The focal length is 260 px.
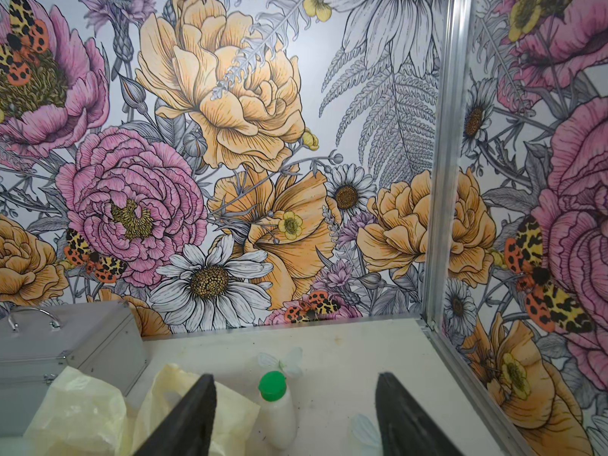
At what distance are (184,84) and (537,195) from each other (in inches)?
25.32

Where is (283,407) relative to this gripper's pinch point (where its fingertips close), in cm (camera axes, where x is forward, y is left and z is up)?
(27.2, 2.7, -19.4)

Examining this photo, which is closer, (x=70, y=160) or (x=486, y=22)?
(x=486, y=22)

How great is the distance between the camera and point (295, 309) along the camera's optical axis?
682 mm

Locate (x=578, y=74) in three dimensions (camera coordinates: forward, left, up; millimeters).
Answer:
(320, -319, 167)

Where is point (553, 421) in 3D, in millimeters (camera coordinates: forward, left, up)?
(367, -359, -261)

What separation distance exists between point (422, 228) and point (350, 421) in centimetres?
42.3

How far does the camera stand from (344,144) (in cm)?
57.2

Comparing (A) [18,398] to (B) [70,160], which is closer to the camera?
(A) [18,398]

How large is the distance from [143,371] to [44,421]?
1.211ft

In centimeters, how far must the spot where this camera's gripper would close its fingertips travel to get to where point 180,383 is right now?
31.4

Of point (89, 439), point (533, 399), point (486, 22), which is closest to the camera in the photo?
point (89, 439)

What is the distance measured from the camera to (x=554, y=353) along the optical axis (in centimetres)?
36.1

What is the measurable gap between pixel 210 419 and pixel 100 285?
76.1 centimetres

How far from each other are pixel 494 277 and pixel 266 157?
1.635 ft

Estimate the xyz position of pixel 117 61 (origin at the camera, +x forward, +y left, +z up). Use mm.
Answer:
(519, 377, 312)

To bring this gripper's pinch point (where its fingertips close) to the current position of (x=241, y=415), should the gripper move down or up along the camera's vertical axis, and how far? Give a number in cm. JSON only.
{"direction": "down", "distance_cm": 14.5}

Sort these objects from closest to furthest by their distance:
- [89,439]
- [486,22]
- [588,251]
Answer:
[89,439] < [588,251] < [486,22]

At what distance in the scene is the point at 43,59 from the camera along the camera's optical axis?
512 mm

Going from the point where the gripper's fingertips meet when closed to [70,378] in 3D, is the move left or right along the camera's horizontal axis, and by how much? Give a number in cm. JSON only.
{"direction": "left", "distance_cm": 24.7}

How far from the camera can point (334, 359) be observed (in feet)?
1.779

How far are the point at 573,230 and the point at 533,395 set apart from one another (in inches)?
9.81

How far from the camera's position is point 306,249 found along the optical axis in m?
0.635

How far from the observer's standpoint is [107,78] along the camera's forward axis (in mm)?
526

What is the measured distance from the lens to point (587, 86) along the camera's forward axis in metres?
0.312

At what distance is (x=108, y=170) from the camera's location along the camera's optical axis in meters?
0.571

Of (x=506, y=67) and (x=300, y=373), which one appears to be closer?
(x=506, y=67)
